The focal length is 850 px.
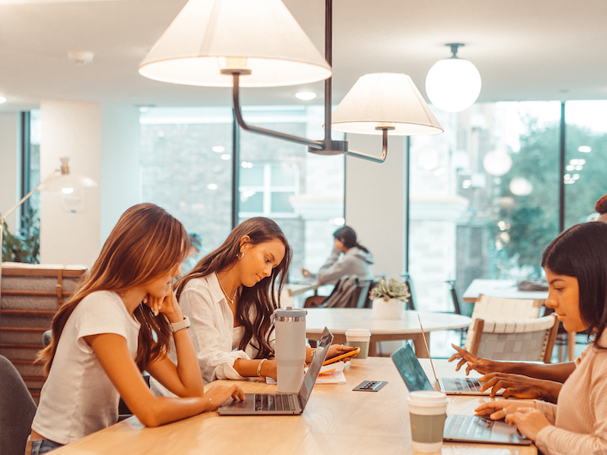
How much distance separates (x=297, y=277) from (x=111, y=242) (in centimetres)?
633

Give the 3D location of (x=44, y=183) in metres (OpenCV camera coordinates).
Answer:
(-1.64, -0.28, 5.47)

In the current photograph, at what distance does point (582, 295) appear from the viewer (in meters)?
1.79

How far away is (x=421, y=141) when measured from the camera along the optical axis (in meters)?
7.98

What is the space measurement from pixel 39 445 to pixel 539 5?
124 inches

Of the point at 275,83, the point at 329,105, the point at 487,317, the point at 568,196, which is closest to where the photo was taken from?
the point at 275,83

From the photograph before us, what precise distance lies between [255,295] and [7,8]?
7.82 ft

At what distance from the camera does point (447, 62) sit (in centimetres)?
465

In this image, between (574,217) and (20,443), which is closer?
(20,443)

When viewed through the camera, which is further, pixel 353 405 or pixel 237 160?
pixel 237 160

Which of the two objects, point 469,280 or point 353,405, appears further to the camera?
point 469,280

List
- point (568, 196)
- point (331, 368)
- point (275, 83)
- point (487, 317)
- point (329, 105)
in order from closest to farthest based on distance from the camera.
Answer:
point (275, 83) < point (329, 105) < point (331, 368) < point (487, 317) < point (568, 196)

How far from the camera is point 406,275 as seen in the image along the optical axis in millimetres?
7369

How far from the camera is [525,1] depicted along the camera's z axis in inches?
160

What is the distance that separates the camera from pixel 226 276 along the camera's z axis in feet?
9.19

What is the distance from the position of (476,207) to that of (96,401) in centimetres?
611

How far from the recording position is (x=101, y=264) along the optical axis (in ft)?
7.17

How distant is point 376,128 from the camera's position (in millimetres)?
2725

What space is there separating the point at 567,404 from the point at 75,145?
6862 millimetres

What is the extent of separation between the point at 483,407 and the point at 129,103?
6499mm

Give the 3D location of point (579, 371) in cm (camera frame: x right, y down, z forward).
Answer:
(58, 30, 177)

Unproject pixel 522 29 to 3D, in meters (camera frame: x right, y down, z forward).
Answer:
(1.20, -1.09, 4.64)

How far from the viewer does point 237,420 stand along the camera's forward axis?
1956mm
